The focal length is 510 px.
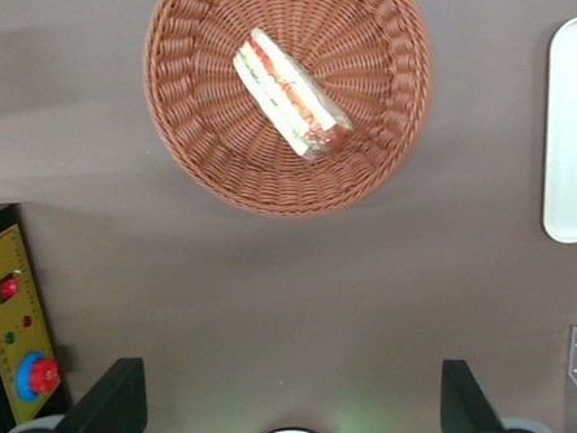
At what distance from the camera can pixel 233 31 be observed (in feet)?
1.769

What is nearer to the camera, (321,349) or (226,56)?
(226,56)

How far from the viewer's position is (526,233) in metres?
0.604

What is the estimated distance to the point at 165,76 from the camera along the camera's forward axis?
53.3 cm

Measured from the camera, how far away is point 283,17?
20.81 inches

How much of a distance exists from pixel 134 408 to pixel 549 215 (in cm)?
57.4

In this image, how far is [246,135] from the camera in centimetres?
57.9

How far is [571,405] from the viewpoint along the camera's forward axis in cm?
68.7

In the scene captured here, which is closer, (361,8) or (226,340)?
(361,8)

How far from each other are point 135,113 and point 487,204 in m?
0.429

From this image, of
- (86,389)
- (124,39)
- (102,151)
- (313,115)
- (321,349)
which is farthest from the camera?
(86,389)

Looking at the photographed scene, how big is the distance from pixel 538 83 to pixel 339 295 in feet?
1.147

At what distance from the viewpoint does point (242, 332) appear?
682mm

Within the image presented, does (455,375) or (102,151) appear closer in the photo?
(455,375)

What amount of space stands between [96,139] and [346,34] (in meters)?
0.311

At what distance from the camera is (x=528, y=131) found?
0.561 metres

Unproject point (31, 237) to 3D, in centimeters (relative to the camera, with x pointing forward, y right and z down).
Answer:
(65.5, -31.6, 2.5)

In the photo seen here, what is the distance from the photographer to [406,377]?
689 mm

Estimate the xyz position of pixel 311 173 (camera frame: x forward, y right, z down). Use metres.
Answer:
(0.583, 0.027, -0.050)

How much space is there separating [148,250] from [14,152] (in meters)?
0.190

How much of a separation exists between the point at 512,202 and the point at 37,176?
57.3 centimetres

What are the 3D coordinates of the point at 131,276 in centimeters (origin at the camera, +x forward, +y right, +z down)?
(66.5, -19.8, 7.6)

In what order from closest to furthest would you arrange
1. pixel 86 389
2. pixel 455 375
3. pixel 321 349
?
1. pixel 455 375
2. pixel 321 349
3. pixel 86 389
